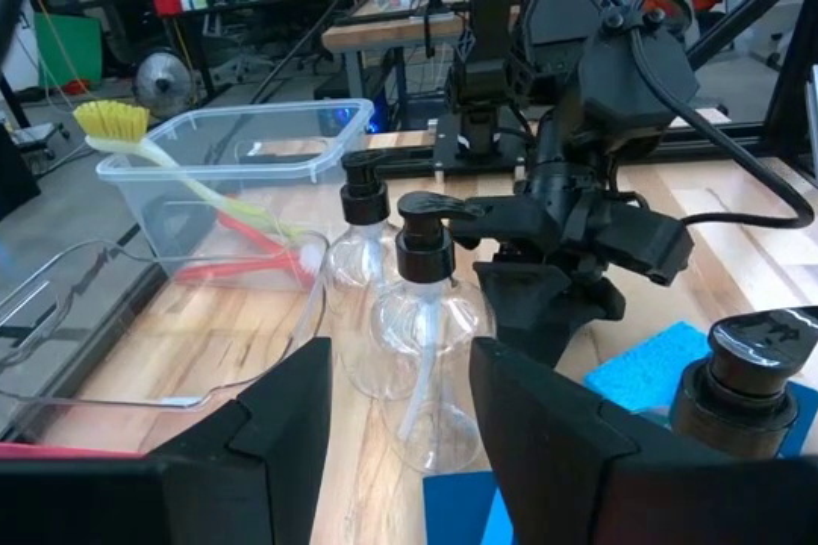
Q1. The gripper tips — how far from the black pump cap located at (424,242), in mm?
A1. Distance is 148 millimeters.

